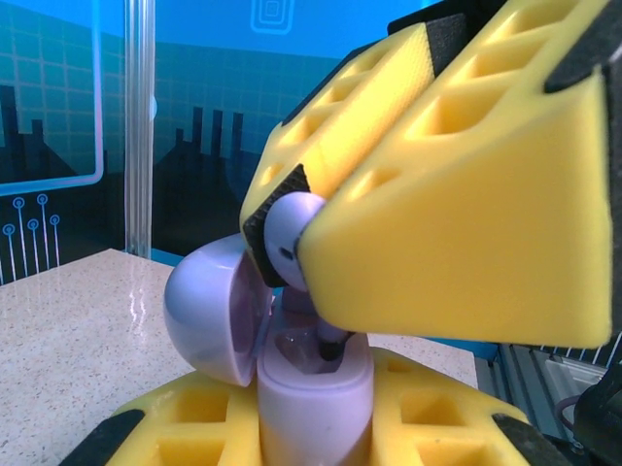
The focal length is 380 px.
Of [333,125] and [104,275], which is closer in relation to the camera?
[333,125]

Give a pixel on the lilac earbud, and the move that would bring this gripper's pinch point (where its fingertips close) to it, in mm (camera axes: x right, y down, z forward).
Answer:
[290,238], offset (-4, -33, -38)

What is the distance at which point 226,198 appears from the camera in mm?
737

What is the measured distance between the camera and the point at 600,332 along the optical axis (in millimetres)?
46

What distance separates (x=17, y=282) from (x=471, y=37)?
0.725 m

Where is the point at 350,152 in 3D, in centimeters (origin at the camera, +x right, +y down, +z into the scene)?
(0.8, -1.5, 7.3)

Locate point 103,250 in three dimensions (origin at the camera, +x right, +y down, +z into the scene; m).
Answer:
(-0.415, 0.037, 0.752)

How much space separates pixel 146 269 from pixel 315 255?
72.2 centimetres

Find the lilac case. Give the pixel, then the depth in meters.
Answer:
(311, 389), 0.058 meters

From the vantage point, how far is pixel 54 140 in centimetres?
61.1

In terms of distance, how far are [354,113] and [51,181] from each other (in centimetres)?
70.2

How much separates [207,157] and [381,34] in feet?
1.245

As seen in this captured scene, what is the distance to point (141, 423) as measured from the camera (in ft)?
0.204

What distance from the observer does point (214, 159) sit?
72.7 cm

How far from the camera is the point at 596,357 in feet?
1.896

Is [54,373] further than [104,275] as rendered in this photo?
No

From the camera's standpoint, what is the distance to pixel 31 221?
0.603m

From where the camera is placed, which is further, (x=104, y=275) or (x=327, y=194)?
(x=104, y=275)

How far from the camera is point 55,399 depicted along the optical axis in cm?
38.3
